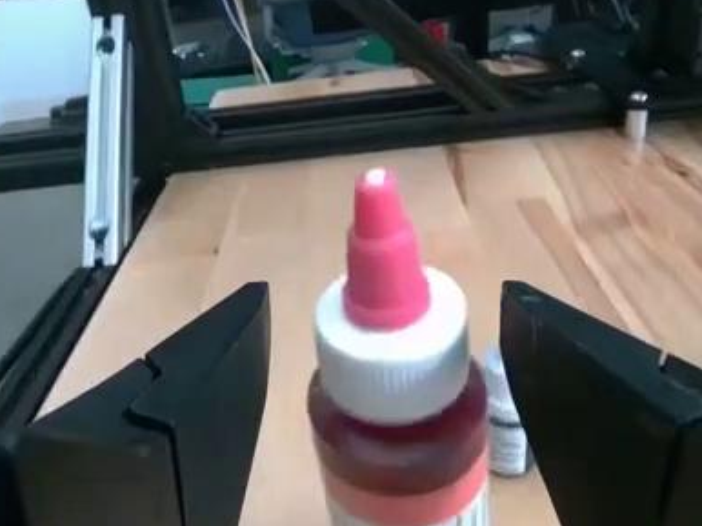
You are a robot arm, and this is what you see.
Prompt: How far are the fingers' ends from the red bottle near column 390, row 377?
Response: Looks like 1.8cm.

